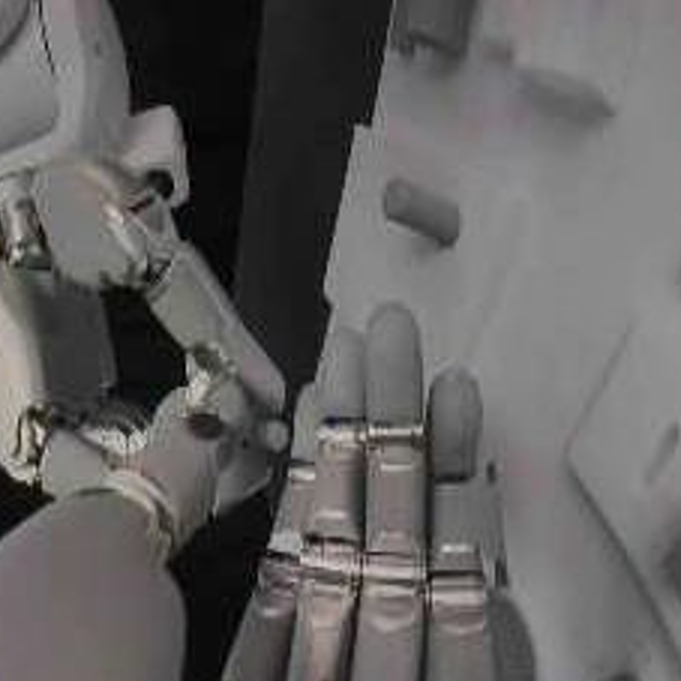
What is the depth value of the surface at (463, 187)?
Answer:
20 centimeters
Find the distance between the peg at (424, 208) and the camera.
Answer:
19 centimeters
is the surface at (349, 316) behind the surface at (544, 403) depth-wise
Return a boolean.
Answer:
true
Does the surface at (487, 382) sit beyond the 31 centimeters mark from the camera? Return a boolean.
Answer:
false
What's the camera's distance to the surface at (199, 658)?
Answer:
64 centimeters
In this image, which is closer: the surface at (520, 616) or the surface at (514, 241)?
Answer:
the surface at (520, 616)
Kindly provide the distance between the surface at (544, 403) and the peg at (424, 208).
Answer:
8 centimeters
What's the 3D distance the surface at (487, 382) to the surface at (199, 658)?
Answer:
72 centimeters
